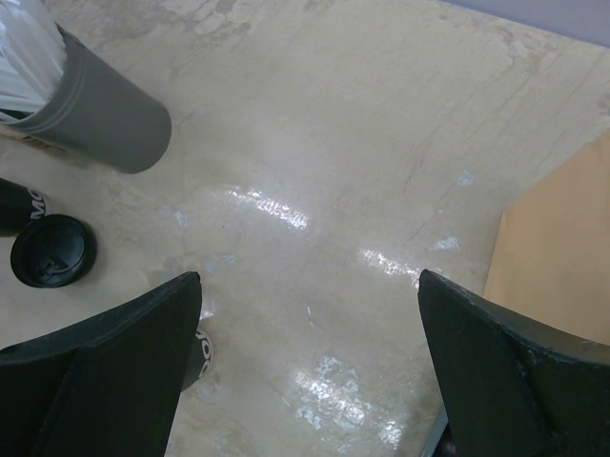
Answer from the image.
When the point at (x=57, y=262) and the point at (x=477, y=225) are compared by distance to the camera, the closer is the point at (x=477, y=225).
Seen from the camera, of the point at (x=306, y=413) and the point at (x=479, y=387) the further one is the point at (x=306, y=413).
The distance between the camera and the point at (x=93, y=296) comes out to 46.8 centimeters.
distance from the point at (x=479, y=387) to the point at (x=306, y=413) is roughly 33.8 centimeters
From where the picture was taken, the point at (x=16, y=120) is about 33.6 centimeters away.
The point at (x=57, y=262) and the point at (x=325, y=260) sit about 34.1 centimeters from each other.
The image puts the point at (x=325, y=260) at a depth of 41.0 centimeters.
